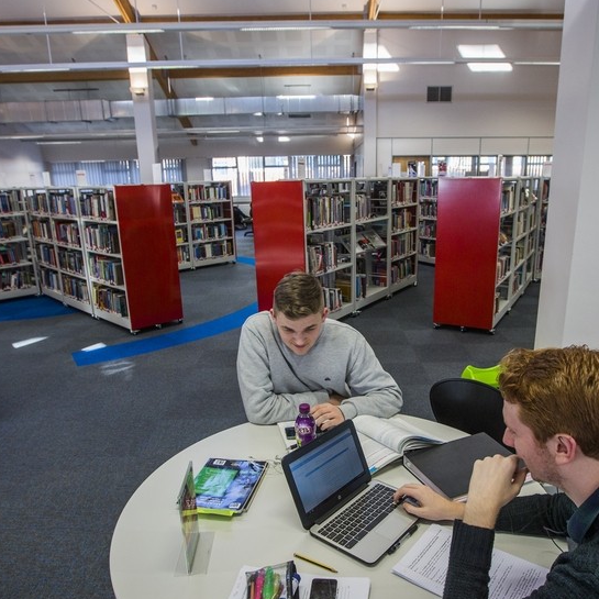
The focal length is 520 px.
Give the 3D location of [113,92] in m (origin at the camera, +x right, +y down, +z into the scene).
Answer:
(-4.94, -5.51, 14.50)

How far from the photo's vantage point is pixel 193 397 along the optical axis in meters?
4.54

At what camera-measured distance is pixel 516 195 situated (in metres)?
6.83

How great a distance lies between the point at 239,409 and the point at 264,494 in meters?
2.61

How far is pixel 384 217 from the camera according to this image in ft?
25.4

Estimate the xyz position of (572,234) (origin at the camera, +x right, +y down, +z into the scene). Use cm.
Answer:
(194, -46, 362)

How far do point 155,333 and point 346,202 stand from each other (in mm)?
2967

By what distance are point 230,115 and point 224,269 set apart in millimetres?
5507

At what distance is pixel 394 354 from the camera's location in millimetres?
5431

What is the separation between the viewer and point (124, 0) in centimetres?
1065

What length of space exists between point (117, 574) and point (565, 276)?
3.50 metres

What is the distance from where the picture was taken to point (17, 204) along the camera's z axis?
8.70m

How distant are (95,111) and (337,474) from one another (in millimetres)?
14762

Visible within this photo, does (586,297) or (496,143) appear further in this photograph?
(496,143)

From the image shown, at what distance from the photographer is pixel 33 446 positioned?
3.79m

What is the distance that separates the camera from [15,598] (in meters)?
2.35

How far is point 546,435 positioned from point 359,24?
7402 millimetres

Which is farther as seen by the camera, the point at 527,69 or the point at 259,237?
the point at 527,69

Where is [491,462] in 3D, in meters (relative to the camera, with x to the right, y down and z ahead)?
(0.48, 0.41, 1.27)

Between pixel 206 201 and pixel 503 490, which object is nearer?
pixel 503 490

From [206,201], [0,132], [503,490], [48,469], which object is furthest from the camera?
[0,132]

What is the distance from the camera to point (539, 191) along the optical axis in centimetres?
873

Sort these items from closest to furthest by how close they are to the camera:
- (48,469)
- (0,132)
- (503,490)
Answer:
(503,490), (48,469), (0,132)
